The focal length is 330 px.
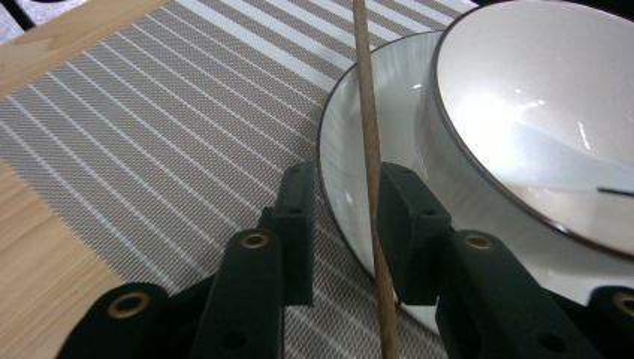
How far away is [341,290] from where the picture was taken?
0.148 meters

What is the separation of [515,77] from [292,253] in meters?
0.138

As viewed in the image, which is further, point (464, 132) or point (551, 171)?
point (464, 132)

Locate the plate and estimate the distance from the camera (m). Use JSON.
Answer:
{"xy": [352, 150], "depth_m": 0.164}

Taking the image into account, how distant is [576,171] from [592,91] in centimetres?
4.2

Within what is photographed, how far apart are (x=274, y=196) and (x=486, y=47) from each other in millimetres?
121

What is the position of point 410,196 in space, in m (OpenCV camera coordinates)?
(0.024, 0.004, 0.084)

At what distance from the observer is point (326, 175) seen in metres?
0.140

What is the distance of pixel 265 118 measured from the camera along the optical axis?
0.193m

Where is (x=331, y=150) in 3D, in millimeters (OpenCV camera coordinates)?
(7, -14, 151)

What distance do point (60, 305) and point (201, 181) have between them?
0.080 metres

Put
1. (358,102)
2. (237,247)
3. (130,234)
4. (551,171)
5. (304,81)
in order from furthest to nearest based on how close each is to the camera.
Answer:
1. (304,81)
2. (358,102)
3. (130,234)
4. (551,171)
5. (237,247)

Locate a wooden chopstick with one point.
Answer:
[370,163]

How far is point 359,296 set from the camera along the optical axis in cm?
14.7

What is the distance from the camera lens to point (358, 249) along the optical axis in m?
0.119

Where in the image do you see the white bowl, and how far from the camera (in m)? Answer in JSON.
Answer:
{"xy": [524, 96], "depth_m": 0.152}

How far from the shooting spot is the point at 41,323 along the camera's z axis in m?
0.136

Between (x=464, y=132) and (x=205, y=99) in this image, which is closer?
(x=464, y=132)

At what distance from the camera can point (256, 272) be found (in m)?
0.062

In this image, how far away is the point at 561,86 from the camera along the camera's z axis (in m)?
0.146
